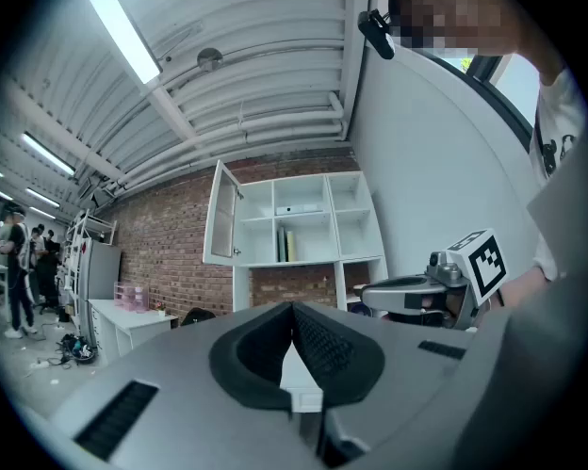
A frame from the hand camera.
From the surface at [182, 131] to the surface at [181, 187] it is eighty-one centimetres.
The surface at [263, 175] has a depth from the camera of one hundred fifty-six centimetres.
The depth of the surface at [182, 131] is one hundred twenty-six centimetres.
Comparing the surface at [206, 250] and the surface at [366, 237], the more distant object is the surface at [366, 237].
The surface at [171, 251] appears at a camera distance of one hundred forty-six centimetres.
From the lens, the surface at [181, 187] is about one hundred seventy-two centimetres away.
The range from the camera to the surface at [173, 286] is one hundred thirty-three centimetres.
